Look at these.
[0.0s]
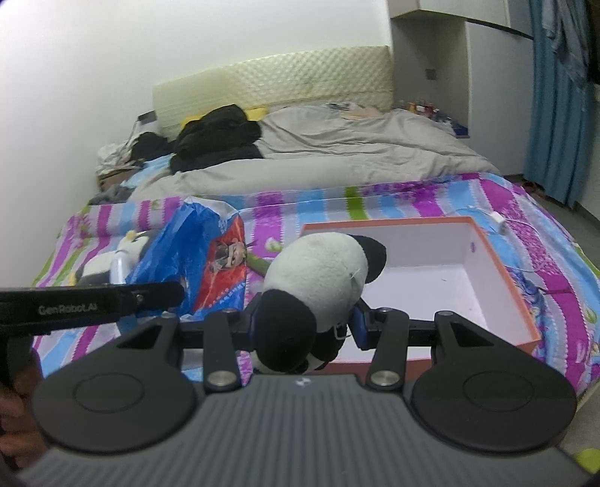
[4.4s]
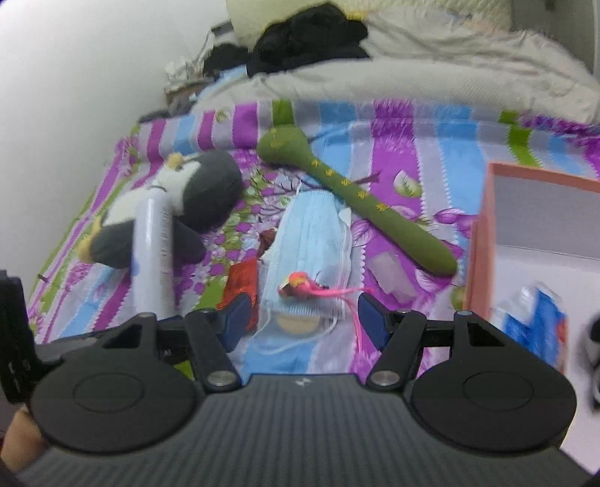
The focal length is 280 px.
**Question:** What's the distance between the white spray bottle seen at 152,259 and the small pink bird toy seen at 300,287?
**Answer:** 0.21 m.

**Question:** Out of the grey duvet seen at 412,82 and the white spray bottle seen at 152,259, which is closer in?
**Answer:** The white spray bottle.

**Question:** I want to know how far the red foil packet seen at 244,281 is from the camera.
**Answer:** 0.34 m.

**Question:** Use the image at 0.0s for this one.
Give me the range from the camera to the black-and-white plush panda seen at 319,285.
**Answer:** 0.11 m.

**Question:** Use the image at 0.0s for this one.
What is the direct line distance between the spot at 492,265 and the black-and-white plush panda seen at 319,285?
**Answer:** 0.39 m.

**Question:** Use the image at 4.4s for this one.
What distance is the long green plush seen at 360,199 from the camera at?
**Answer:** 0.37 m.

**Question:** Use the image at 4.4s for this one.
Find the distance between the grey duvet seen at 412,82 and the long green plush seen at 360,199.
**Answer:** 0.30 m.

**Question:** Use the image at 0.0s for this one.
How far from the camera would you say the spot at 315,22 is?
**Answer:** 1.60 m.

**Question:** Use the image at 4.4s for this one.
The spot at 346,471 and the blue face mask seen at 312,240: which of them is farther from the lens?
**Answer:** The blue face mask seen at 312,240.

